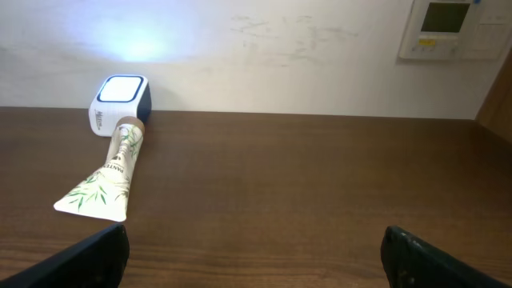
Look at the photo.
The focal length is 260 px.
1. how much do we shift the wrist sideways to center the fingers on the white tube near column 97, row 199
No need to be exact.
From here, 0.19 m left.
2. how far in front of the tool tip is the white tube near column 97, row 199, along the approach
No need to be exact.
0.18 m more.
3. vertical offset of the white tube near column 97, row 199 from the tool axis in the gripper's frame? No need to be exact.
Go 0.12 m down.
